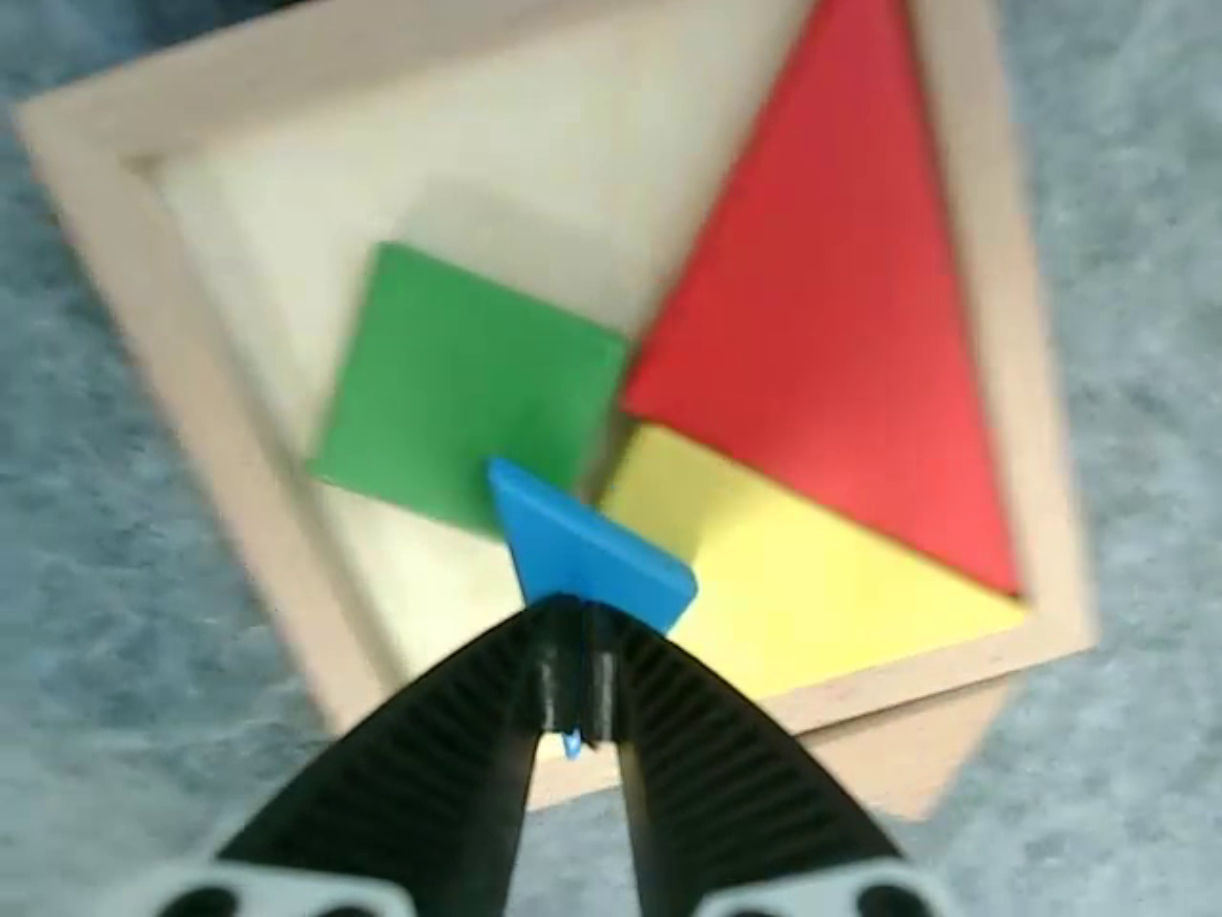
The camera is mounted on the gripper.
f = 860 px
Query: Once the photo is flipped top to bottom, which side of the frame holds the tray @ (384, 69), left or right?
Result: left
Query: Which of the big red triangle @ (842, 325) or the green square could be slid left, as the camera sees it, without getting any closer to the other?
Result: the green square
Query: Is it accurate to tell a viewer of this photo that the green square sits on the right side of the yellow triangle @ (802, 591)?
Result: no
